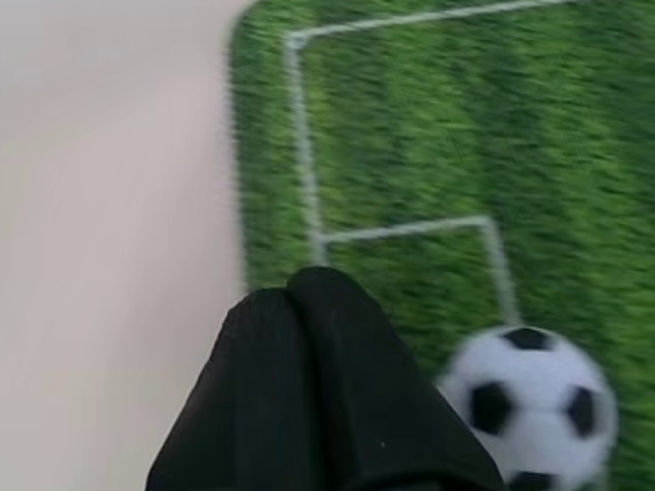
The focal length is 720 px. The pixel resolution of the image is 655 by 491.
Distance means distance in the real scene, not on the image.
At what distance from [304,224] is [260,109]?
0.027 m

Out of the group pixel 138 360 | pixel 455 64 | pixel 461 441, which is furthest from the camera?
pixel 455 64

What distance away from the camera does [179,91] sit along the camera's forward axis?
143 mm

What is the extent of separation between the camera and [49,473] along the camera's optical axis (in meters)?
0.111

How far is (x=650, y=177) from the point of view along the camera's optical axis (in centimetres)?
13.3

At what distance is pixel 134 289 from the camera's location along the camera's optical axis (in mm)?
125

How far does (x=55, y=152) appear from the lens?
0.138 meters

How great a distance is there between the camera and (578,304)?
4.85 inches

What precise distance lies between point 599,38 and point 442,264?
6.0cm

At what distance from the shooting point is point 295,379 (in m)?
0.071

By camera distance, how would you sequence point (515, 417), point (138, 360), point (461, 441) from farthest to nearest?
point (138, 360)
point (515, 417)
point (461, 441)

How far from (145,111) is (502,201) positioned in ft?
0.233

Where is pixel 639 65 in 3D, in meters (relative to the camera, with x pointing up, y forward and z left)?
(0.035, 0.144, -0.060)

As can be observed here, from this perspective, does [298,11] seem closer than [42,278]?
No

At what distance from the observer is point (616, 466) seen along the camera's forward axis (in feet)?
0.364

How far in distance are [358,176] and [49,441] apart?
0.233ft

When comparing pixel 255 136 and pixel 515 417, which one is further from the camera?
pixel 255 136

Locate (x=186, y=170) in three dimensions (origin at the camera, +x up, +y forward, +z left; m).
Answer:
(0.014, 0.136, 0.027)

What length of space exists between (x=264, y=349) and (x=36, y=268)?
0.070m

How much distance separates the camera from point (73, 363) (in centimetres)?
11.9

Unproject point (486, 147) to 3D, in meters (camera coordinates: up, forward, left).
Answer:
(0.018, 0.137, -0.029)
